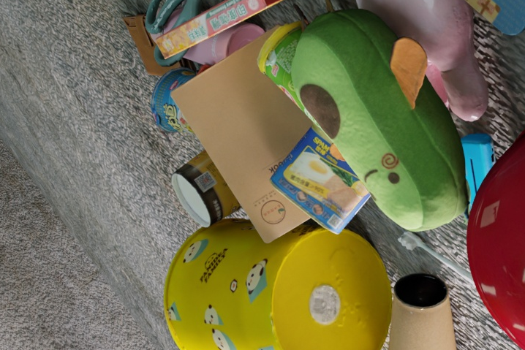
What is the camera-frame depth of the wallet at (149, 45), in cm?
102.4
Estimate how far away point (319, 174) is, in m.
0.70
